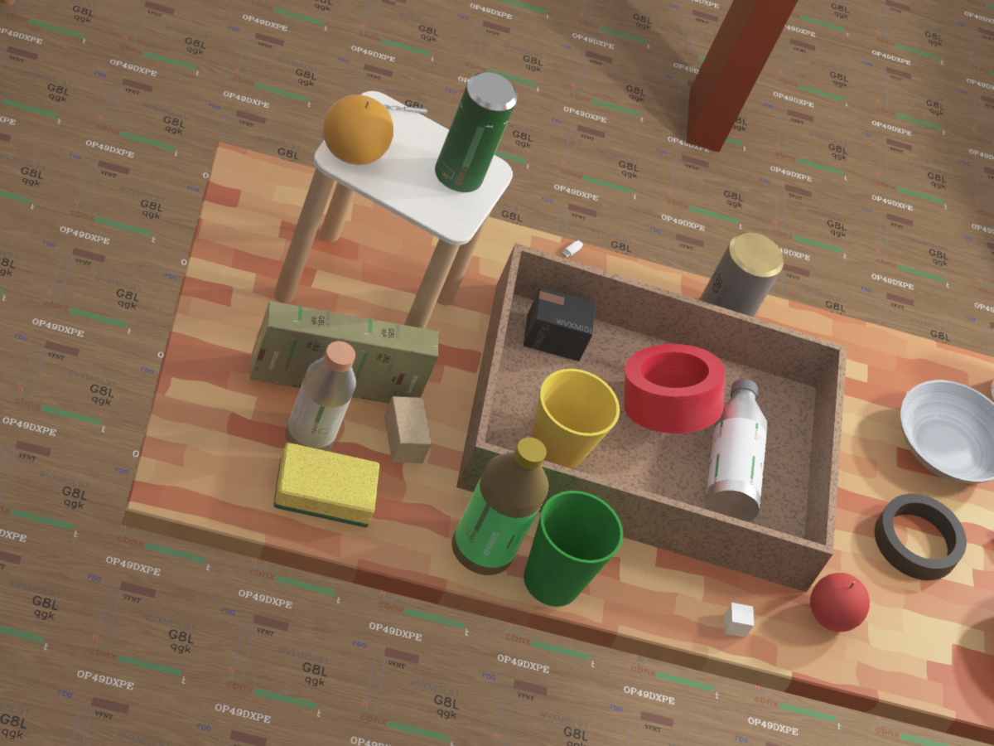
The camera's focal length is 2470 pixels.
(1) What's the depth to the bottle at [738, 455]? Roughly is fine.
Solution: It's about 2.7 metres away.
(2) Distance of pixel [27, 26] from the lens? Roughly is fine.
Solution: That's 4.0 metres.
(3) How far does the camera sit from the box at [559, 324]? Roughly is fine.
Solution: It's about 2.7 metres away.
